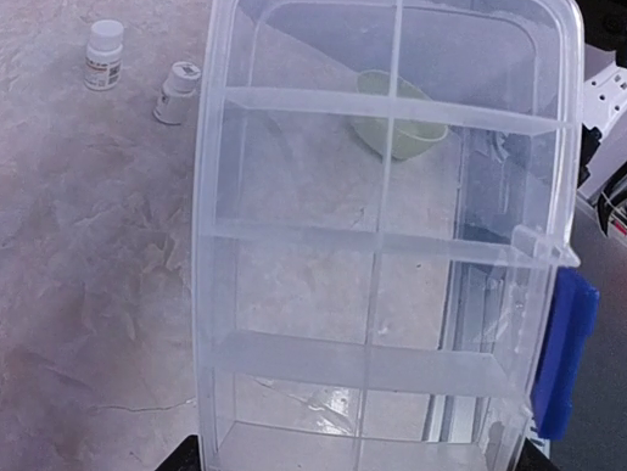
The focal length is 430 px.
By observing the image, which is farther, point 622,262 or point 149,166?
point 622,262

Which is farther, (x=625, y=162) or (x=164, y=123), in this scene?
(x=625, y=162)

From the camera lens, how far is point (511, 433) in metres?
0.068

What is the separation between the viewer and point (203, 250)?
7.1cm

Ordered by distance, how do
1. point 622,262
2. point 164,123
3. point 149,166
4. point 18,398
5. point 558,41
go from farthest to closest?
point 622,262 → point 164,123 → point 149,166 → point 18,398 → point 558,41

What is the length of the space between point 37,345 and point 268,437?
19.7 cm

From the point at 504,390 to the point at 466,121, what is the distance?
0.047 m

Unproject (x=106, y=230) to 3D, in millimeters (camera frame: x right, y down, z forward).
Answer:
(-142, -4, 272)

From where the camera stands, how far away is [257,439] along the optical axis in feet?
0.273

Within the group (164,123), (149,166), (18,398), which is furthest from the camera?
(164,123)

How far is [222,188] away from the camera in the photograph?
7.1 centimetres

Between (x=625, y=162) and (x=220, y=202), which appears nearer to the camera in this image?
(x=220, y=202)

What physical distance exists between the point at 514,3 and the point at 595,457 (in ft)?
1.396

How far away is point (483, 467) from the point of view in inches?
2.86

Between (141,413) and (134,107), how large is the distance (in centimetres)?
25.7

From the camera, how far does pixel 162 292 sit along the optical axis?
0.862 feet

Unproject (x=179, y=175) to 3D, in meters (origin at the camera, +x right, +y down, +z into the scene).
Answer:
(-0.105, -0.046, 0.324)

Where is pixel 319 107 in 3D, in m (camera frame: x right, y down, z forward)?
(0.001, -0.020, 0.065)

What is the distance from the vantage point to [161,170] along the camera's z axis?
32.0 centimetres

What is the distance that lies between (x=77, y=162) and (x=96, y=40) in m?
0.107

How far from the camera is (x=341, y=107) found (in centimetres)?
6.5

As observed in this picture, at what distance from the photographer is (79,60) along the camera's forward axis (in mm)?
355
